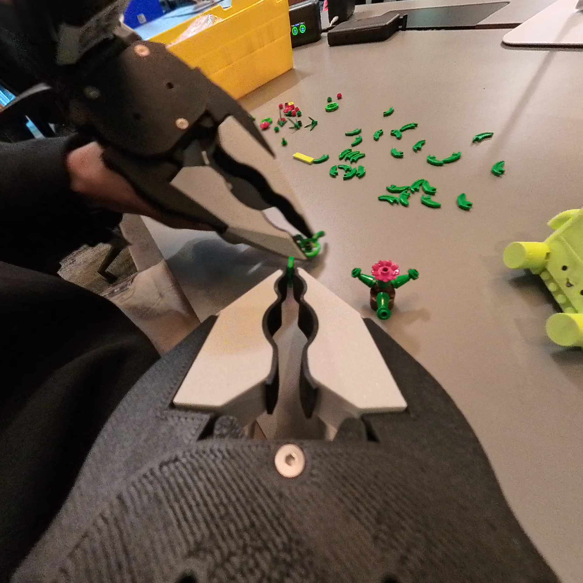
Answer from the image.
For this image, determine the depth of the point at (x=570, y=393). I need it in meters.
0.119 m
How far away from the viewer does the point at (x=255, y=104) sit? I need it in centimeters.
43.7 cm
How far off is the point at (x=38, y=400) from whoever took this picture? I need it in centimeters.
13.9 cm
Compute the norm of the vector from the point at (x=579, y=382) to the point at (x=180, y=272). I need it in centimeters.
28.4 cm
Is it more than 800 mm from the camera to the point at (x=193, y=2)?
yes
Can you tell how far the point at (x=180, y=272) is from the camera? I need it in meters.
0.239 m
